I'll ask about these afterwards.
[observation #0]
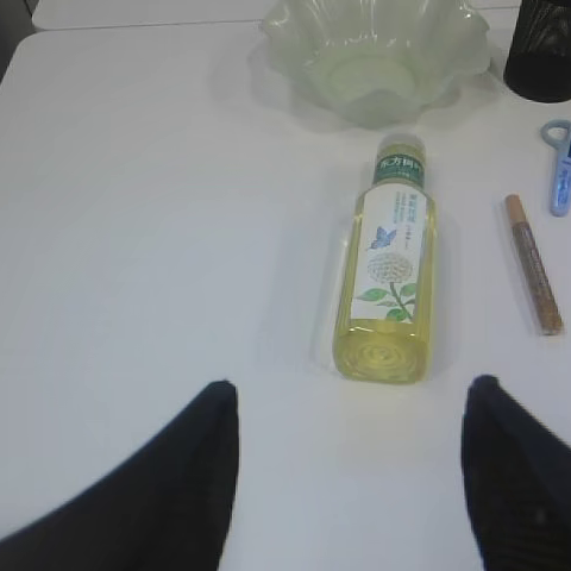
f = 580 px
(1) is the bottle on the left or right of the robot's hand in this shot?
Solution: Right
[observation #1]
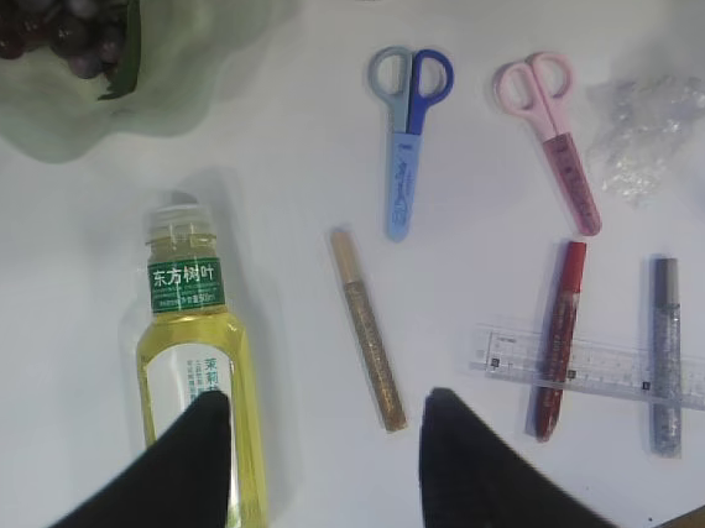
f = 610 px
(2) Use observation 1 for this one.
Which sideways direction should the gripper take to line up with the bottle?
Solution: Left
